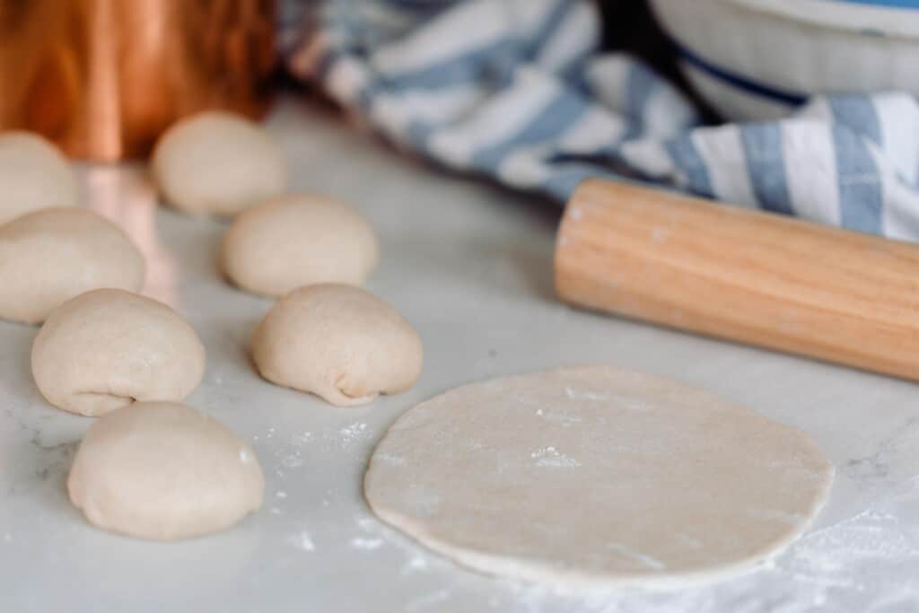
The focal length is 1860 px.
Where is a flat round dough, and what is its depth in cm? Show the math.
Position in the image: (596, 480)
Opposite edges: (368, 472), (827, 491)
Span in the image = sqrt((827 - 368)^2 + (491 - 472)^2) = 459 px
Actual span: about 14.6 cm
Distance from the camera = focal length * actual span / span in the image = 1860 * 14.6 / 459 = 59.2 cm
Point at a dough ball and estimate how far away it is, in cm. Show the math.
Position in the image: (164, 472)
Opposite edges: (71, 468), (264, 480)
Span in the image = sqrt((264 - 71)^2 + (480 - 468)^2) = 193 px
Actual span: about 5.8 cm
Distance from the camera = focal length * actual span / span in the image = 1860 * 5.8 / 193 = 55.9 cm
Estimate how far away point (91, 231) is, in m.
0.670
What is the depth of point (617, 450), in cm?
60.6
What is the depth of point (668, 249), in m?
0.670
